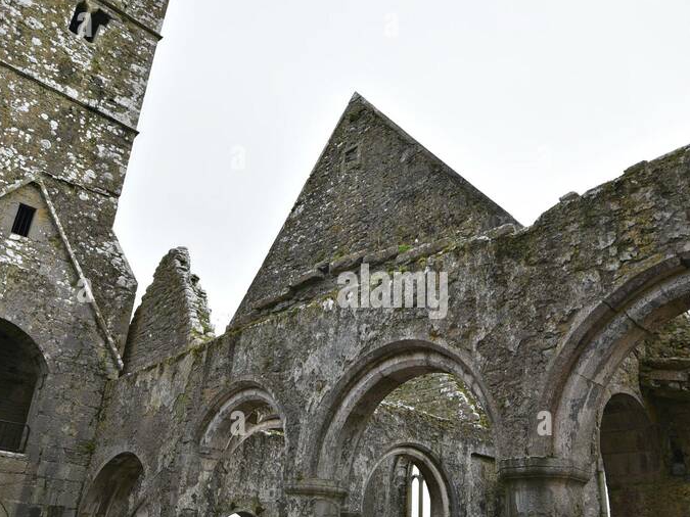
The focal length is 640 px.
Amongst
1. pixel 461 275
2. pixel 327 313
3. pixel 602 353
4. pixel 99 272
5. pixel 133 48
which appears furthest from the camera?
pixel 133 48

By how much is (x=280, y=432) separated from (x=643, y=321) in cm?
1167

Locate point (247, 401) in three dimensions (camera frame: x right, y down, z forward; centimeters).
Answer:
(-141, 211, 928)

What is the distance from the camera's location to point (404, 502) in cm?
1681

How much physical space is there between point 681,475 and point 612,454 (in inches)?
31.5

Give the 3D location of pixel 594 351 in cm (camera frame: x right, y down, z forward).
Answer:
(217, 81, 531)

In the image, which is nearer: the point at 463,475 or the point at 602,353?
the point at 602,353

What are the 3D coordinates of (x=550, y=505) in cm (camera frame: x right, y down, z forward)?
(172, 206, 500)

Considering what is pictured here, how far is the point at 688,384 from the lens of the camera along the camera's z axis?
6799mm

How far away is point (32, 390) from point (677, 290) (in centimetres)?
1447

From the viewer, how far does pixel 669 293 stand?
16.5ft

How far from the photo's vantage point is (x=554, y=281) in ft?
18.9

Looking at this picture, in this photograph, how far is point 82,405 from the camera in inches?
507

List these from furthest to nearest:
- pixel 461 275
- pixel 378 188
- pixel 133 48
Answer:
pixel 133 48, pixel 378 188, pixel 461 275

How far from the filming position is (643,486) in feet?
23.5

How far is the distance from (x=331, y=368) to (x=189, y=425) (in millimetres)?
3277

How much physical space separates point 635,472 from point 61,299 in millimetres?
11258

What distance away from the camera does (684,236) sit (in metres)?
5.01

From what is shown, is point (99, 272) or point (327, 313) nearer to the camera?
point (327, 313)

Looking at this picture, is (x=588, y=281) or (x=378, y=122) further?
(x=378, y=122)

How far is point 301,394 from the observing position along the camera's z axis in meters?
8.12

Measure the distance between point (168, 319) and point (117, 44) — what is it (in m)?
10.3

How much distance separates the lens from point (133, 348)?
15.6m
